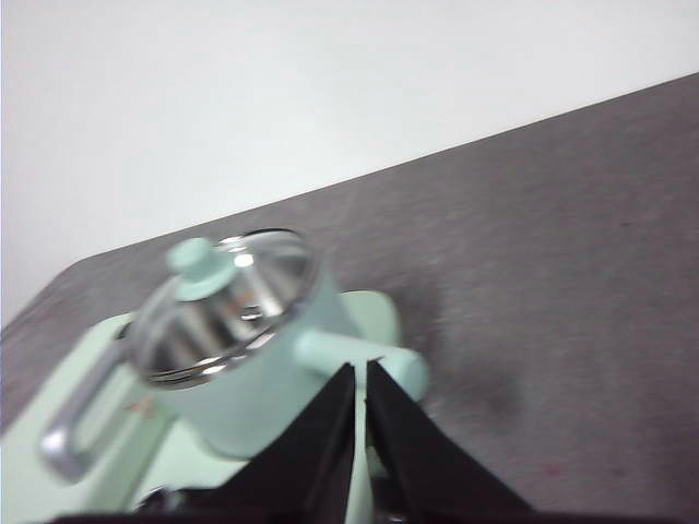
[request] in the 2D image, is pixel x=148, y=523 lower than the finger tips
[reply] yes
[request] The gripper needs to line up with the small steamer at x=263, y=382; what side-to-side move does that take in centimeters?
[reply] 6.0 to the left
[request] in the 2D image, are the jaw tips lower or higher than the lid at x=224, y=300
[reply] lower
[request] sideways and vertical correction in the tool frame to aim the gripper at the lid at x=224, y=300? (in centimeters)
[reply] 9.7 to the left, then 8.3 down
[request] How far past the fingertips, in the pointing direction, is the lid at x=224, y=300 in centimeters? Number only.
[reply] 21.6
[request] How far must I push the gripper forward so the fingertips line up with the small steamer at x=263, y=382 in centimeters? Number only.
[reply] 15.8
